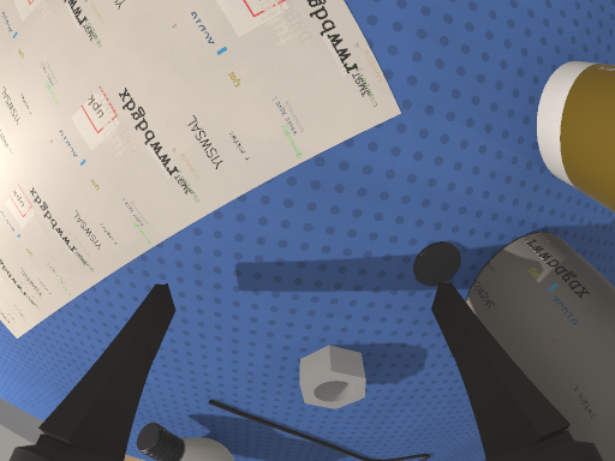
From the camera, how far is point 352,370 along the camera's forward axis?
0.14m

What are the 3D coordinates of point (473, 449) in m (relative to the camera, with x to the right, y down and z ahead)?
(0.175, 0.231, 0.243)

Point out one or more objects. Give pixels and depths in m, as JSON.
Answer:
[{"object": "nut", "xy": [328, 370], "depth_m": 0.137}, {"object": "coin", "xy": [436, 263], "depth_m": 0.127}, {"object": "can", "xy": [555, 329], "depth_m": 0.079}]

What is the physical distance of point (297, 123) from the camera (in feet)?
0.33

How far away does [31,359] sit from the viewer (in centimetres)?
17.5

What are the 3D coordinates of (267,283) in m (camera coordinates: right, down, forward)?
(-0.017, 0.023, 0.133)

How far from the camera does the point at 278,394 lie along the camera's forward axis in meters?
0.17

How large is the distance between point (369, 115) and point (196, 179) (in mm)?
66

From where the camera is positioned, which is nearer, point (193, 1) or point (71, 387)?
point (193, 1)

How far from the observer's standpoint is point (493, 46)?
87 millimetres

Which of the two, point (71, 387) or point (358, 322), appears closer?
point (358, 322)

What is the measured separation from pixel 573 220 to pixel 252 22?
0.17 m

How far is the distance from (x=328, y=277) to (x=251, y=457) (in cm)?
21.3

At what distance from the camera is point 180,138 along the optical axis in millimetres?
103

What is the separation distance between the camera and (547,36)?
82 millimetres

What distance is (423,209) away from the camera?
11.7 cm

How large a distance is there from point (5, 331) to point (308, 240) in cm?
25.9

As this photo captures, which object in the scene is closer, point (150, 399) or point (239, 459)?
point (150, 399)
